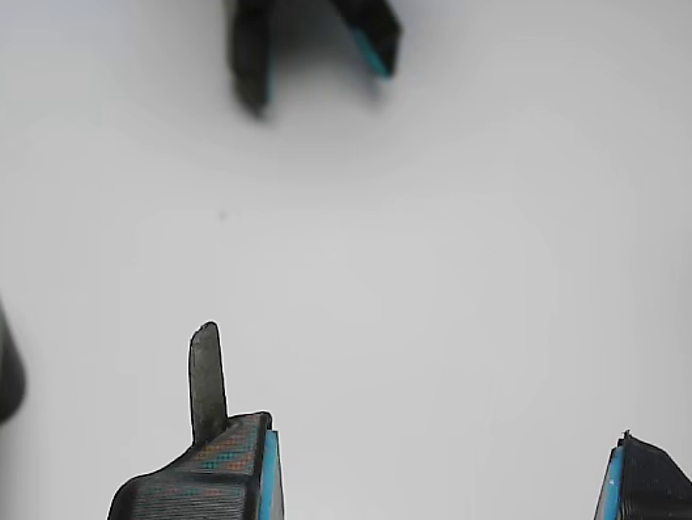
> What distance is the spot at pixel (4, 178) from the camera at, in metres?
Around 0.387 metres.
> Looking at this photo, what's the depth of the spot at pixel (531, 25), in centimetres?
Around 49.0 centimetres.
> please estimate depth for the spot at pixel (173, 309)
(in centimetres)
About 35.6 centimetres.
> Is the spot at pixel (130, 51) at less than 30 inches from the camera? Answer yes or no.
yes
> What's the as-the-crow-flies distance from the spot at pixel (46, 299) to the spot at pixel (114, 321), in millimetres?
32 millimetres or so.
